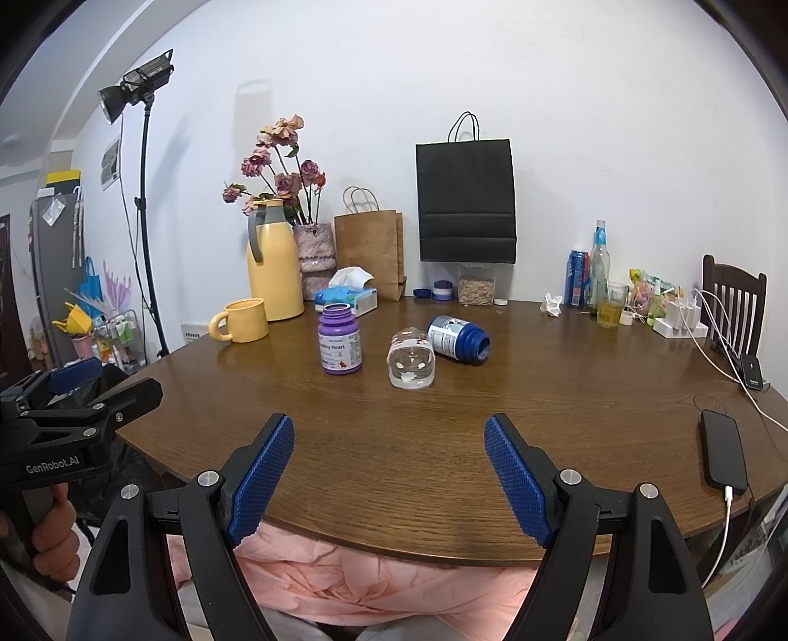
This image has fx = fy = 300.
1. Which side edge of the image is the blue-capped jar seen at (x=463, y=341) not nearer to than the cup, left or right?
Right
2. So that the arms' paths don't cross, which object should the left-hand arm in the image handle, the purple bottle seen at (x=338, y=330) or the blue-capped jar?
The purple bottle
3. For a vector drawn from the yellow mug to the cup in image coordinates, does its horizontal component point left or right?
Right
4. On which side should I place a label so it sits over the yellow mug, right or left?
Left
